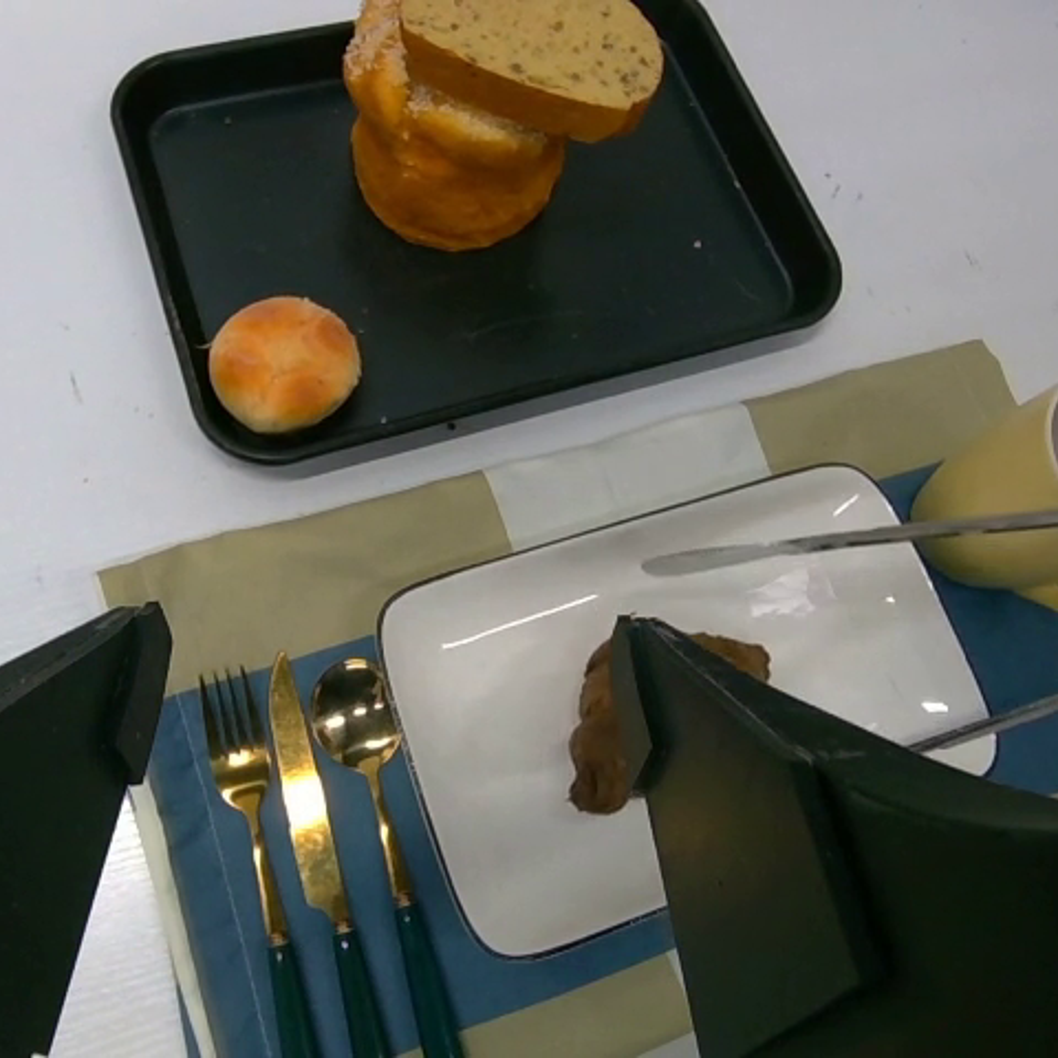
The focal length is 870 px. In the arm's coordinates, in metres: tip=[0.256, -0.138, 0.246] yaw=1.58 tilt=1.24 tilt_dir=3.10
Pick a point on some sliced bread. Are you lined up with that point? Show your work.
Sliced bread: at (527, 56)
Going straight down, the gripper lands at: (339, 765)
Error right in the picture ≈ 0.065 m
Error up in the picture ≈ 0.277 m
Picture right, in the arm's axes = (cos(yaw), sin(yaw)) = (cos(1.58), sin(1.58)) = (-0.009, 1.000)
Picture up, in the arm's axes = (-sin(yaw), cos(yaw)) = (-1.000, -0.009)
Move = error right · picture right + error up · picture up = 0.065 · (-0.009, 1.000) + 0.277 · (-1.000, -0.009) = (-0.278, 0.063) m
Target = tip + move = (0.256, -0.138) + (-0.278, 0.063) = (-0.022, -0.075) m
Distance to move = √((-0.278)² + 0.063²) = 0.285 m
Lined up (within 0.02 m)? 0.285 ≥ 0.02, so no
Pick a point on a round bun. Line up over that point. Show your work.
Round bun: at (283, 366)
Going straight down, the gripper lands at: (339, 765)
Error right in the picture ≈ -0.031 m
Error up in the picture ≈ 0.167 m
Picture right, in the arm's axes = (cos(yaw), sin(yaw)) = (cos(1.58), sin(1.58)) = (-0.009, 1.000)
Picture up, in the arm's axes = (-sin(yaw), cos(yaw)) = (-1.000, -0.009)
Move = error right · picture right + error up · picture up = -0.031 · (-0.009, 1.000) + 0.167 · (-1.000, -0.009) = (-0.167, -0.033) m
Target = tip + move = (0.256, -0.138) + (-0.167, -0.033) = (0.089, -0.171) m
Distance to move = √((-0.167)² + (-0.033)²) = 0.170 m
Lined up before moving (within 0.02 m)? 0.170 ≥ 0.02, so no
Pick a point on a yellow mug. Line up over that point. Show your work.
Yellow mug: at (1003, 474)
Going straight down, the gripper lands at: (339, 765)
Error right in the picture ≈ 0.270 m
Error up in the picture ≈ 0.114 m
Picture right, in the arm's axes = (cos(yaw), sin(yaw)) = (cos(1.58), sin(1.58)) = (-0.009, 1.000)
Picture up, in the arm's axes = (-sin(yaw), cos(yaw)) = (-1.000, -0.009)
Move = error right · picture right + error up · picture up = 0.270 · (-0.009, 1.000) + 0.114 · (-1.000, -0.009) = (-0.116, 0.269) m
Target = tip + move = (0.256, -0.138) + (-0.116, 0.269) = (0.140, 0.131) m
Distance to move = √((-0.116)² + 0.269²) = 0.293 m
Lined up before moving (within 0.02 m)? 0.293 ≥ 0.02, so no
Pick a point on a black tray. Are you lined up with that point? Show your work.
Black tray: at (155, 133)
Going straight down, the gripper lands at: (339, 765)
Error right in the picture ≈ -0.110 m
Error up in the picture ≈ 0.323 m
Picture right, in the arm's axes = (cos(yaw), sin(yaw)) = (cos(1.58), sin(1.58)) = (-0.009, 1.000)
Picture up, in the arm's axes = (-sin(yaw), cos(yaw)) = (-1.000, -0.009)
Move = error right · picture right + error up · picture up = -0.110 · (-0.009, 1.000) + 0.323 · (-1.000, -0.009) = (-0.322, -0.113) m
Target = tip + move = (0.256, -0.138) + (-0.322, -0.113) = (-0.066, -0.251) m
Distance to move = √((-0.322)² + (-0.113)²) = 0.341 m
Lined up (within 0.02 m)? 0.341 ≥ 0.02, so no
